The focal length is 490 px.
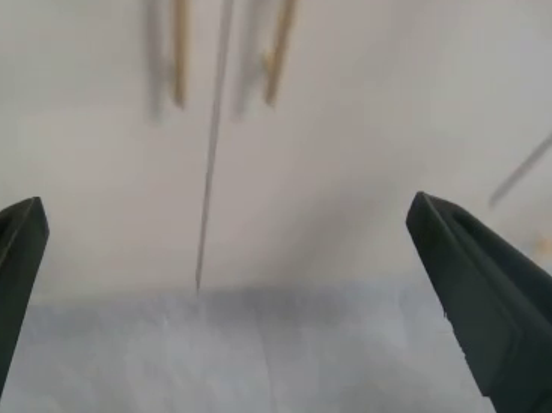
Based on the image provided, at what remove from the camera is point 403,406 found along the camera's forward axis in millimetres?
920

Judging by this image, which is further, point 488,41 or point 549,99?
point 549,99

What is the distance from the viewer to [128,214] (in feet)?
2.007

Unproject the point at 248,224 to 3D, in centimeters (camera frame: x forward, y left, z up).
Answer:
(69.5, 4.0, -2.5)

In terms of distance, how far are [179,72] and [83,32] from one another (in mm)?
87

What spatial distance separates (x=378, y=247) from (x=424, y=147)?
0.251 meters

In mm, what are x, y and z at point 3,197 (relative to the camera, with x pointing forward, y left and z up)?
(529, 319, 12)

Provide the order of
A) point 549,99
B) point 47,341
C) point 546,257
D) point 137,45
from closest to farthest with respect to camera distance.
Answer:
point 137,45 < point 549,99 < point 47,341 < point 546,257

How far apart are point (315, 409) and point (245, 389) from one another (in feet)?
0.422

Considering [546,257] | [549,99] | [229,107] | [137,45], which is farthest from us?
[546,257]

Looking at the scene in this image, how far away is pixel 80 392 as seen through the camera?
2.663 ft

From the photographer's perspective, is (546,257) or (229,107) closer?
(229,107)

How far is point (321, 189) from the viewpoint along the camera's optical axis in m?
0.658

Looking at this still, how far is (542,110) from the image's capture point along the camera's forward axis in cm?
61.4

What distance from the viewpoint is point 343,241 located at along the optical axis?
31.39 inches

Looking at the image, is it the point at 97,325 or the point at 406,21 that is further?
the point at 97,325

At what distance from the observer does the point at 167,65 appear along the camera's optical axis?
434 millimetres

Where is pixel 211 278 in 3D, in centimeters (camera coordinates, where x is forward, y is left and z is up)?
(81.6, 11.1, -12.2)

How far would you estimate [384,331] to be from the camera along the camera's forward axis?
997mm

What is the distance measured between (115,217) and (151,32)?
0.283m

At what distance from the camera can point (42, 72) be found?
0.407 meters

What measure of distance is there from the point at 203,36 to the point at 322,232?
403 millimetres

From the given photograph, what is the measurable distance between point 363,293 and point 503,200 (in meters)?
0.352
